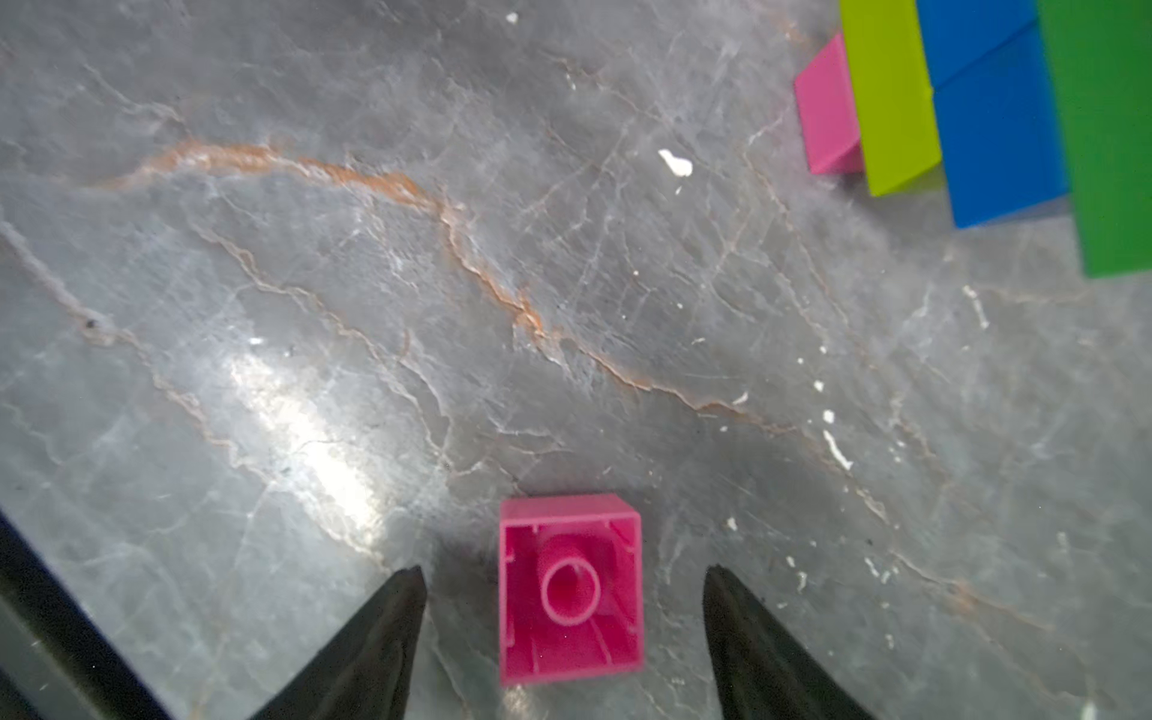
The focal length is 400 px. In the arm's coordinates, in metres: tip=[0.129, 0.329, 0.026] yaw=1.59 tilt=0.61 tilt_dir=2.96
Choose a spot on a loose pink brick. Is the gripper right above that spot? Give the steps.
Loose pink brick: at (572, 590)
Spot straight below the gripper: (567, 589)
Error right in the picture: about 0.001 m
Error up in the picture: about 0.001 m
Picture right, in the arm's axes = (cos(yaw), sin(yaw)) = (cos(1.59), sin(1.59)) = (-0.019, 1.000)
Picture up, in the arm's axes = (-sin(yaw), cos(yaw)) = (-1.000, -0.019)
Move = error right * picture right + error up * picture up = 0.001 * (-0.019, 1.000) + 0.001 * (-1.000, -0.019) = (-0.001, 0.001) m
Goal = tip + move = (0.129, 0.329) + (-0.001, 0.001) = (0.128, 0.330) m
Length of the move = sqrt((-0.001)^2 + 0.001^2) = 0.001 m
Lined up (within 0.02 m)? 0.001 < 0.02, so yes
